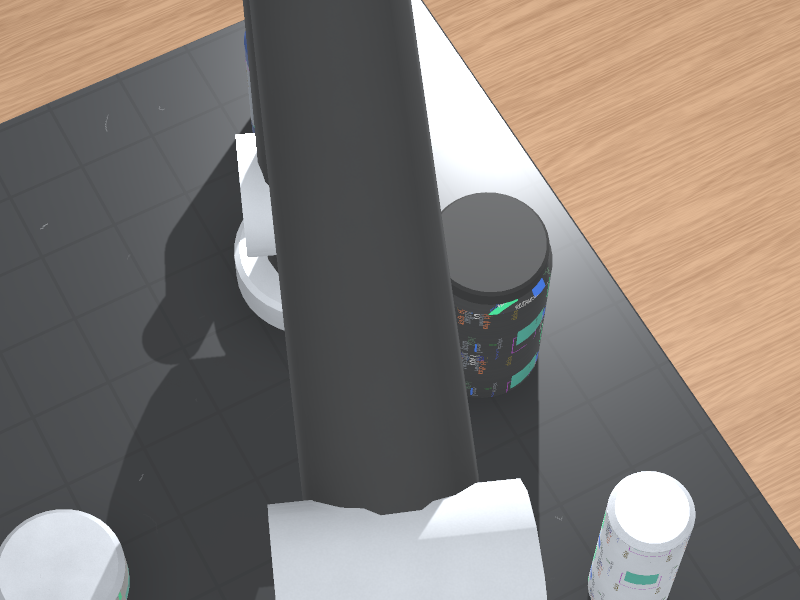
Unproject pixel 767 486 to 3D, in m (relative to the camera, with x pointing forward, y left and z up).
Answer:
(2.321, -0.428, -0.217)

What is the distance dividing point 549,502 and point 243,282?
26.1 centimetres

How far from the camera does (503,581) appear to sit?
66.0cm

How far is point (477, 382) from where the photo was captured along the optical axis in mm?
1353

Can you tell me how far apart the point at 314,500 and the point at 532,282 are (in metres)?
0.582

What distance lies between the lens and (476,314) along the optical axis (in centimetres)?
127.0

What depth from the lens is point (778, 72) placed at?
260.7cm

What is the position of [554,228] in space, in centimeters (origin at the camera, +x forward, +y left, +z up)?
(144.7, -11.2, 5.2)

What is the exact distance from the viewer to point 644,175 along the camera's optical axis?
252.7 centimetres

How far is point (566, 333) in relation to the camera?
4.610 ft

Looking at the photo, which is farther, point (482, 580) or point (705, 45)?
point (705, 45)

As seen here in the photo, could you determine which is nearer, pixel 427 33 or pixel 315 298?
pixel 315 298

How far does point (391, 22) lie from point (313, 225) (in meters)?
0.091

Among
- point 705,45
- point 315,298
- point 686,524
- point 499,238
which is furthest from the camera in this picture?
point 705,45

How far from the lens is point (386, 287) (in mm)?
710

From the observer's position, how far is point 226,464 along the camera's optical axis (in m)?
1.353

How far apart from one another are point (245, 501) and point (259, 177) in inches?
8.70

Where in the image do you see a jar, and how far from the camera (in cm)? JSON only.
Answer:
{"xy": [497, 288], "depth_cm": 125.5}
